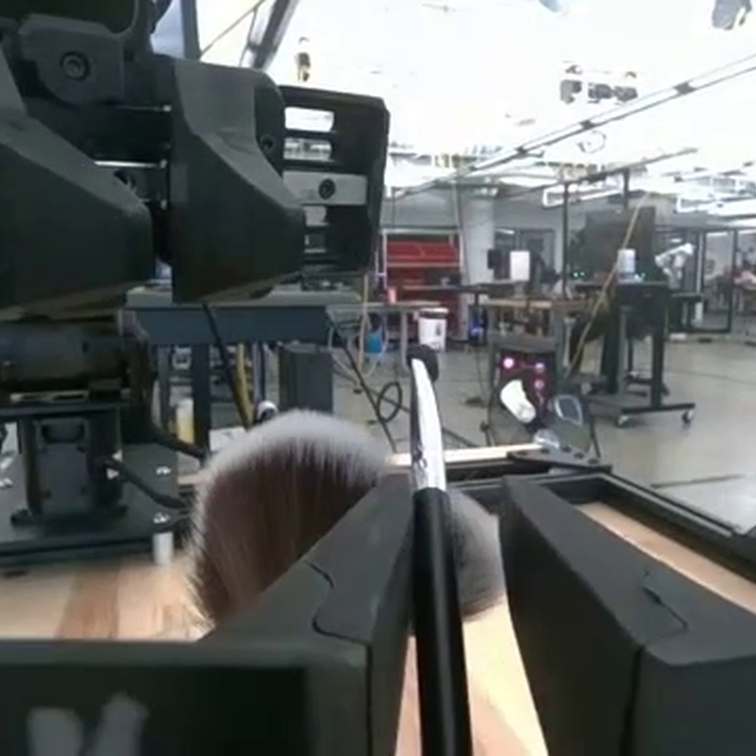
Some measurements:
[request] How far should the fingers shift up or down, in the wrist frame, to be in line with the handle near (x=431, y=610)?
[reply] Should be 0.6 cm down.
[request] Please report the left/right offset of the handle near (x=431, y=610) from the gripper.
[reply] 0.5 cm left, approximately.
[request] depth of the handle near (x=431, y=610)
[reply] It's about 9.3 cm away.
